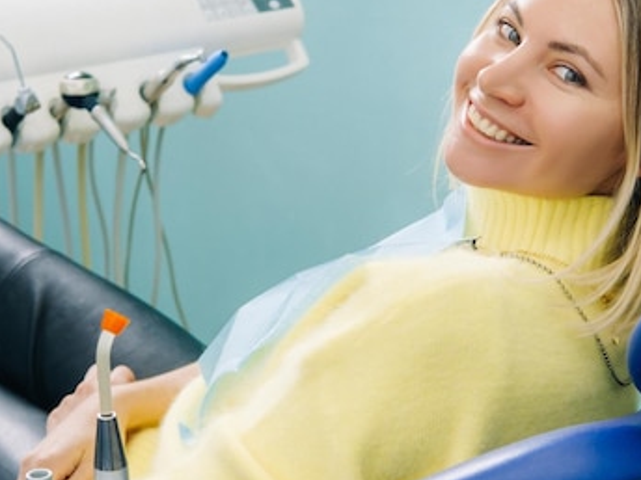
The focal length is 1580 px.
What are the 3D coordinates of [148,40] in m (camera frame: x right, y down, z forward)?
(-0.25, -0.29, 2.25)

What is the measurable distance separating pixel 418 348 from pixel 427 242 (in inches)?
13.3

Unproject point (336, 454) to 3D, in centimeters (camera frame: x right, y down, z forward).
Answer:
(1, 17, 128)

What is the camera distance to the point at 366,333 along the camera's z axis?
51.0 inches

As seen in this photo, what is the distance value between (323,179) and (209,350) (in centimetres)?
123

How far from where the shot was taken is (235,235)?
2891 mm

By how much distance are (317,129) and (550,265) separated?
143 cm

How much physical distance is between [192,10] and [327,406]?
3.69ft

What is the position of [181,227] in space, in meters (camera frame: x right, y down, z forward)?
(-0.26, -0.02, 2.94)

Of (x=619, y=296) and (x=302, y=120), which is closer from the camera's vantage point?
(x=619, y=296)

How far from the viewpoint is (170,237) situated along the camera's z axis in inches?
117

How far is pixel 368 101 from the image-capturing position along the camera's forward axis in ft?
8.82

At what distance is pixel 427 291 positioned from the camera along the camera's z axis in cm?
128

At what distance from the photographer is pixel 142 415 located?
1.66m

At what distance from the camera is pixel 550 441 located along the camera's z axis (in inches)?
43.5

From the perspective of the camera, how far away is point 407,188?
271 cm

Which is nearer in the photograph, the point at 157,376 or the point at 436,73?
the point at 157,376

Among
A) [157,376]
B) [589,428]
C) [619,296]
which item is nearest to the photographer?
[589,428]

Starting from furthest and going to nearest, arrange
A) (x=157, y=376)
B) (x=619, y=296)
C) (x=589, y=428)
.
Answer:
(x=157, y=376) > (x=619, y=296) > (x=589, y=428)

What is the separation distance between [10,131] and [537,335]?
1.04 m

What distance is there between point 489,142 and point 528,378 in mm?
237

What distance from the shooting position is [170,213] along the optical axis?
2.94 metres

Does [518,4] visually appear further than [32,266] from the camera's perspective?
No
